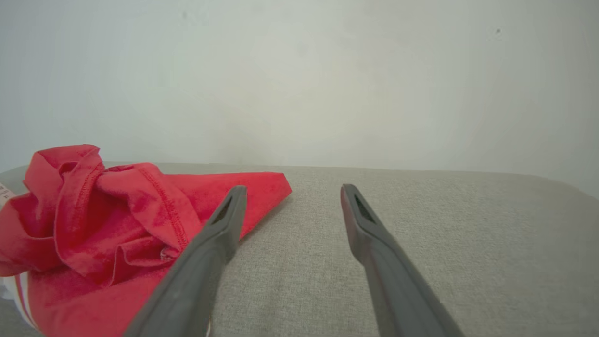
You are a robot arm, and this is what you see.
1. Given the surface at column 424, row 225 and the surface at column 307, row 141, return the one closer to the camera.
The surface at column 424, row 225
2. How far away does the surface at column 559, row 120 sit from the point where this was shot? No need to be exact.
44 cm
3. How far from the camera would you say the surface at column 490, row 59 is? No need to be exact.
42 cm
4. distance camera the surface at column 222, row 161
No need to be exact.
59 cm
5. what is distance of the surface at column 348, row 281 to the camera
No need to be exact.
18 cm
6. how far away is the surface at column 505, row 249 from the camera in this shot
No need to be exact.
21 cm
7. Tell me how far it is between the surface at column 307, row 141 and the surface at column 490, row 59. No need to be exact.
37 cm
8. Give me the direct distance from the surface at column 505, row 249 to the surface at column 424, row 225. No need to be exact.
7 cm
